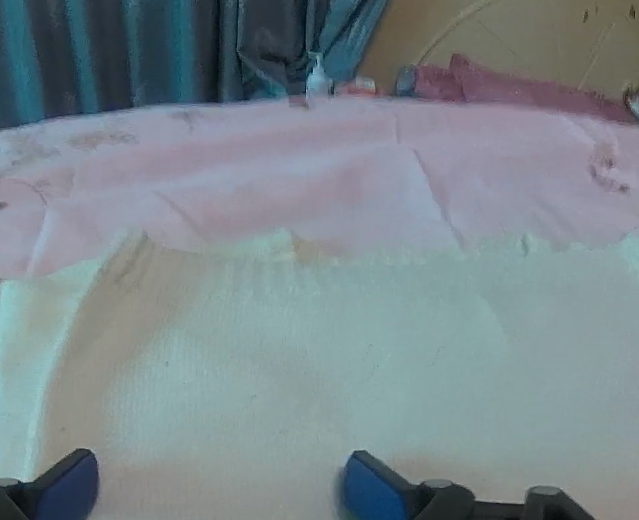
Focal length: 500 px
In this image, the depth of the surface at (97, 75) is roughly 50.3 inches.
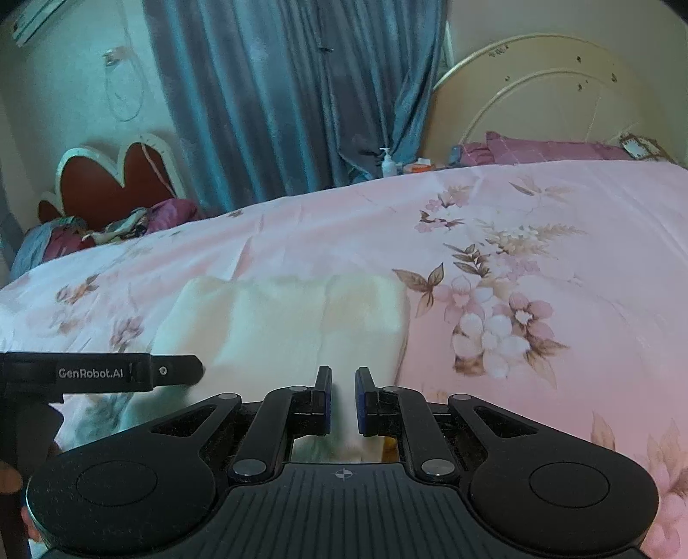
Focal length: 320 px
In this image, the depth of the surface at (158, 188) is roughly 58.8 inches.
